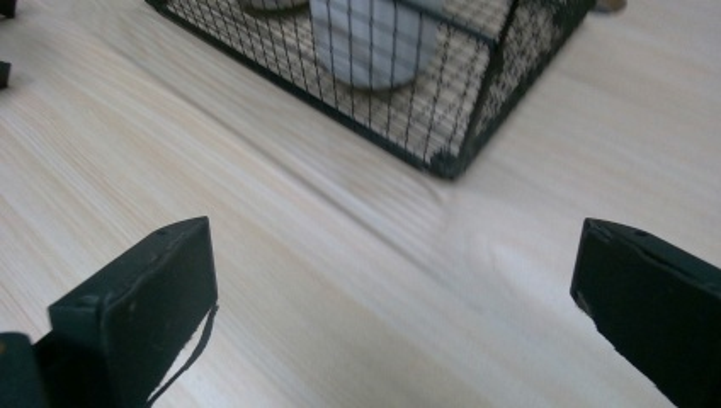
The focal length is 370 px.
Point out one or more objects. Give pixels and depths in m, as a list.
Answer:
- cup [366,43]: 0.228 m

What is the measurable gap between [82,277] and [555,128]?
29.9 centimetres

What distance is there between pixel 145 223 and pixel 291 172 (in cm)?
9.1

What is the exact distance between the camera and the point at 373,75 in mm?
246

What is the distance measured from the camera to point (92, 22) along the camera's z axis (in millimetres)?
315

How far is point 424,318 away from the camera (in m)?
0.186

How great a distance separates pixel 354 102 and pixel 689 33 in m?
0.272

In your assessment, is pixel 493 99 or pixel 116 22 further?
pixel 116 22

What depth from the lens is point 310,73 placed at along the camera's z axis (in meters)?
0.274

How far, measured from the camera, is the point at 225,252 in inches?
8.14

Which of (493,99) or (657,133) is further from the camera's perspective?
(657,133)

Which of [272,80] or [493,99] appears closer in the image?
[493,99]

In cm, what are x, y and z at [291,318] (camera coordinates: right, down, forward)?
(-3.5, 5.9, 18.8)

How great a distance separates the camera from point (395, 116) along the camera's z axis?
0.251 meters

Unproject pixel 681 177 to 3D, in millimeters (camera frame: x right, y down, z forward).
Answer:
(196, -16, 223)

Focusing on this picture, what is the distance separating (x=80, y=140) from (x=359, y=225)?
20.2 cm

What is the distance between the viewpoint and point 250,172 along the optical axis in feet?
0.765

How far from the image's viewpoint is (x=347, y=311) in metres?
0.189
